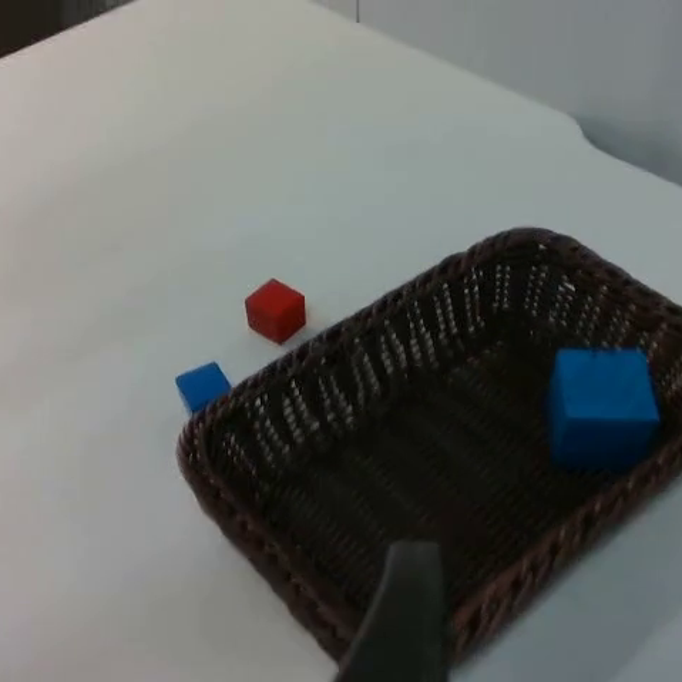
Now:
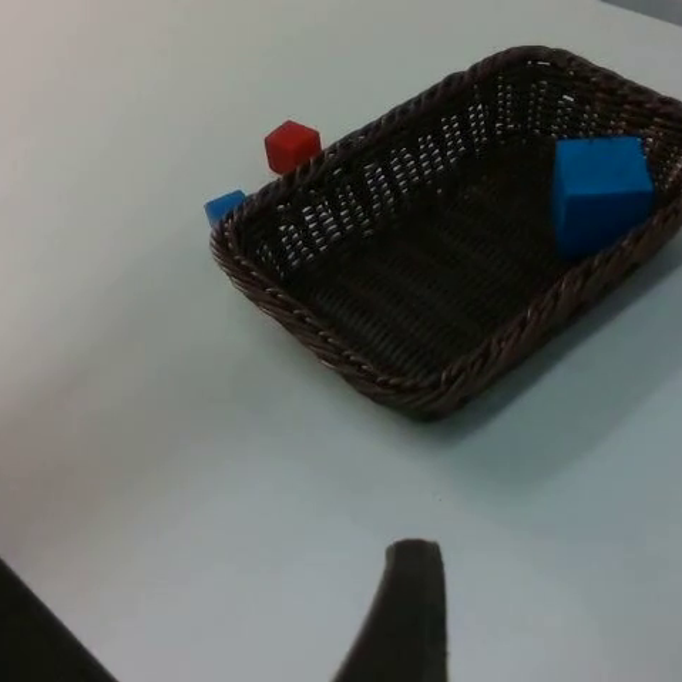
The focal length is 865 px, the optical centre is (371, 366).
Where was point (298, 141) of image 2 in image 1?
[281, 306]
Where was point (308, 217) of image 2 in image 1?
[286, 410]
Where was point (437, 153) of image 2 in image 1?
[429, 336]
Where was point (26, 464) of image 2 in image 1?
out of view
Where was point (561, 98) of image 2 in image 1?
[562, 285]
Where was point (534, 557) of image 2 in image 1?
out of view
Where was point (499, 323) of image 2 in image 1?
[487, 548]
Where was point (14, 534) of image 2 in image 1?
out of view
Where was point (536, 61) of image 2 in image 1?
[537, 245]
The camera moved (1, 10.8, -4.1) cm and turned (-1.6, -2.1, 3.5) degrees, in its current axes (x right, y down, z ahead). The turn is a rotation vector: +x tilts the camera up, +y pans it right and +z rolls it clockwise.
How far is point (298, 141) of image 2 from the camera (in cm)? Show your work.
Match in image 1: (281, 306)
Lens distortion: small
Corrected for the turn = (281, 306) rotated by (1.6, 2.1, -3.5) degrees = (309, 287)
Parallax in y = 287 - 141 = 146 px
Pixels from centre = 287 - 366 = -79 px
Depth = (focal length * move down - pixels from centre * move ahead) / parallax = (865 * 10.8 - (-79) * (-4.1)) / 146 = (9342 - 323.9) / 146 = 9018.1 / 146 = 61.8 cm
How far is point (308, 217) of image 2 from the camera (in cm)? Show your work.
Match in image 1: (286, 410)
Lens distortion: small
Corrected for the turn = (286, 410) rotated by (1.6, 2.1, -3.5) degrees = (320, 390)
Parallax in y = 390 - 217 = 173 px
Pixels from centre = 390 - 366 = 24 px
Depth = (focal length * move down - pixels from centre * move ahead) / parallax = (865 * 10.8 - 24 * (-4.1)) / 173 = (9342 - (-98.4)) / 173 = 9440.4 / 173 = 54.6 cm
